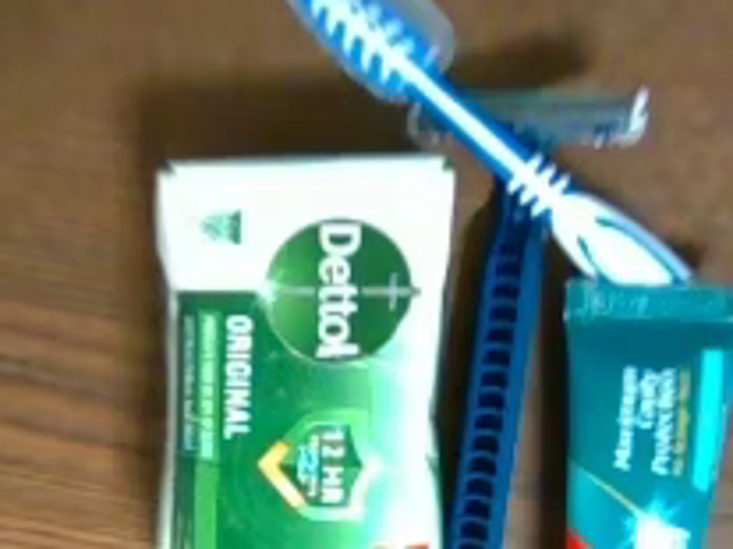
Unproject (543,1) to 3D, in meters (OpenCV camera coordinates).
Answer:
(0.034, -0.055, 0.258)

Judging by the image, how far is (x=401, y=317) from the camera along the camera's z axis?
0.223m

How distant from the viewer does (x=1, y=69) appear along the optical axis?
0.248 meters

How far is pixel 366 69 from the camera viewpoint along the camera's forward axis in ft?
0.766

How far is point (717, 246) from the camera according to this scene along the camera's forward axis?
25.9 centimetres

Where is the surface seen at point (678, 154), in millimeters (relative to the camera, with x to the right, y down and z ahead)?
(61, -24, 259)

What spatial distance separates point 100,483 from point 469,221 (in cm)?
9.7

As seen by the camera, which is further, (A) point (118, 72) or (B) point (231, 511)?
(A) point (118, 72)

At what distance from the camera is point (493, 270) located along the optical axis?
9.67 inches

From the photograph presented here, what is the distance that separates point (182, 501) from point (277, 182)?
0.210 ft

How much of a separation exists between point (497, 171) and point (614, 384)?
4.7 centimetres

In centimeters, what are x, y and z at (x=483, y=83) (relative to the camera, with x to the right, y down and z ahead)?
(2.2, -3.9, 25.6)

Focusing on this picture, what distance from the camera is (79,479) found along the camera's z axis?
0.810ft

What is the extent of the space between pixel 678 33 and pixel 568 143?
3.0 centimetres

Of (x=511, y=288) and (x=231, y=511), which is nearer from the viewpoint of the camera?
(x=231, y=511)

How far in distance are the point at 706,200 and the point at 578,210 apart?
34 mm

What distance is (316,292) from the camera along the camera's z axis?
0.222 metres

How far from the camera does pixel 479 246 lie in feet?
0.833

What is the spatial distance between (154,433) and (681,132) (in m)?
0.126

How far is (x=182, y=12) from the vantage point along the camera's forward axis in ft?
0.826
